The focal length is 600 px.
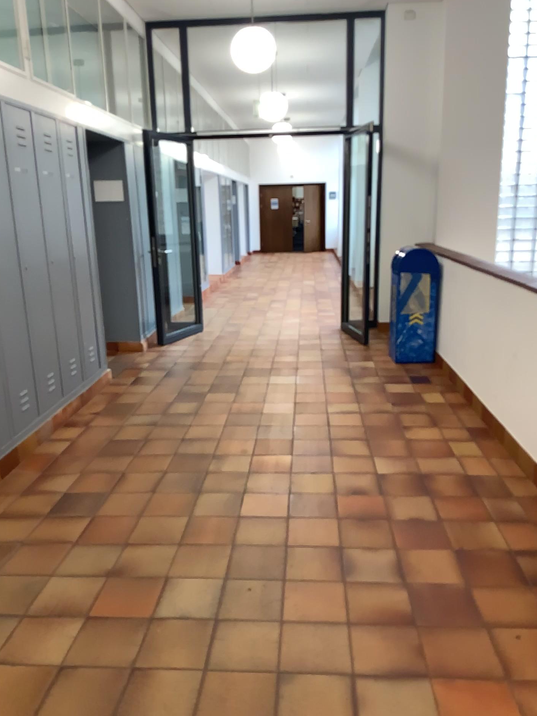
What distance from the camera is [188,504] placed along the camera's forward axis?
3.14m

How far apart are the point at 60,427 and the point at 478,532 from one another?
286 centimetres

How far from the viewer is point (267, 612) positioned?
7.51 ft

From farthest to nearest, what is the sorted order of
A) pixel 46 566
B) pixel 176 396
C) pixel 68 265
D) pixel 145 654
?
pixel 176 396 → pixel 68 265 → pixel 46 566 → pixel 145 654

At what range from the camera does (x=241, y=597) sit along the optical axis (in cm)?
237

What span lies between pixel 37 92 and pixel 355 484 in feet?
10.8

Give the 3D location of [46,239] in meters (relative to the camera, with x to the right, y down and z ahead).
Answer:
(-1.54, -0.82, 4.13)

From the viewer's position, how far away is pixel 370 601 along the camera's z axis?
2.34m

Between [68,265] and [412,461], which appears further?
[68,265]

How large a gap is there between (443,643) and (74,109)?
14.2ft

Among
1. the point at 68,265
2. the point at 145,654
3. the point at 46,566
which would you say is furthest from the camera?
the point at 68,265

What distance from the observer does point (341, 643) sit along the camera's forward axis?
2.12 m

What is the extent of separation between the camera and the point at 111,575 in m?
2.54

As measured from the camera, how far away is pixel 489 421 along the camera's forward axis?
4.19m

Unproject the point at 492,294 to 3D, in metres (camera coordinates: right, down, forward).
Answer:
(1.51, -0.43, 4.02)

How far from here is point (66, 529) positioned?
9.56ft

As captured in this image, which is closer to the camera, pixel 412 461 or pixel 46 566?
pixel 46 566

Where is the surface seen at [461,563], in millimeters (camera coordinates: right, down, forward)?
(824, 882, 2568)

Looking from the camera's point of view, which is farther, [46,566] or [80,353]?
[80,353]

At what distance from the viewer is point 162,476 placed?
348 cm

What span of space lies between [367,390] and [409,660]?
3.02 m

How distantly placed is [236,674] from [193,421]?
2439mm

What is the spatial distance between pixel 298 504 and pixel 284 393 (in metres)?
1.85
